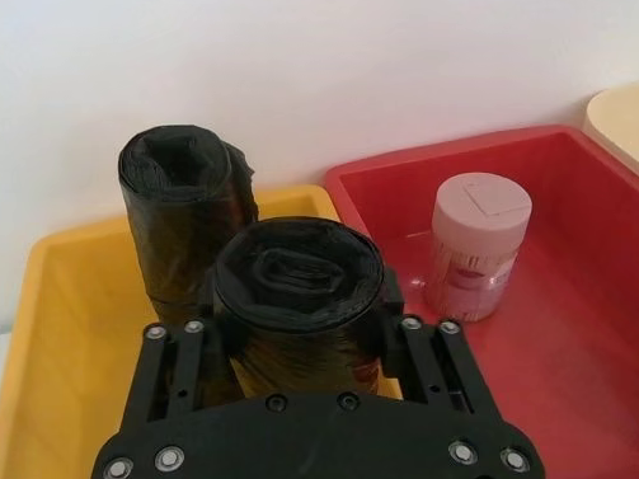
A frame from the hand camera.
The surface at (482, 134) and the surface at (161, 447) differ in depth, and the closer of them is the surface at (161, 447).
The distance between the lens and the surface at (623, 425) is two hundred eighty-six millimetres.
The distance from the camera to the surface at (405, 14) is two hundred ninety-one millimetres.
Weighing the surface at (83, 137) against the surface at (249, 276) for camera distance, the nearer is the surface at (249, 276).
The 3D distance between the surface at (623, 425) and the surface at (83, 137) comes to three hundred forty-five millimetres.
